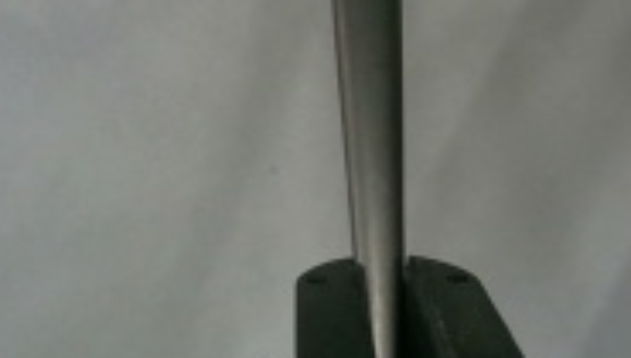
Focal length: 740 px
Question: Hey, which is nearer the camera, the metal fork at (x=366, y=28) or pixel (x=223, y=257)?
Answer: metal fork at (x=366, y=28)

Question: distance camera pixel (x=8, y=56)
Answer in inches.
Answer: 6.1

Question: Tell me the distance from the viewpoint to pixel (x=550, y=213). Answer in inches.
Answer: 6.3

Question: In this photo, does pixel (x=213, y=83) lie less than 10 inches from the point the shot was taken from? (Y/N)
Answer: Y

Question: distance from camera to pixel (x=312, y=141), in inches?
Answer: 6.2

